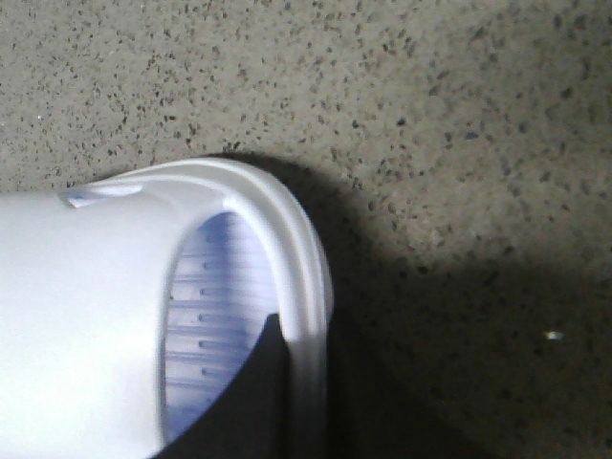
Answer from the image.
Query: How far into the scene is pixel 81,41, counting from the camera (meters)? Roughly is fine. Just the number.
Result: 0.21
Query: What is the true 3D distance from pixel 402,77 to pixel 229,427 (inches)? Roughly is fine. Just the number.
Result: 4
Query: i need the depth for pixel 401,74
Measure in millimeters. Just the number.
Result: 131
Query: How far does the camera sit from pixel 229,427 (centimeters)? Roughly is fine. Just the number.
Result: 7
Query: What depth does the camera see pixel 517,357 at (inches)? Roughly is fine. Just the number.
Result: 5
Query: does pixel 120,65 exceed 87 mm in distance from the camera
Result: Yes
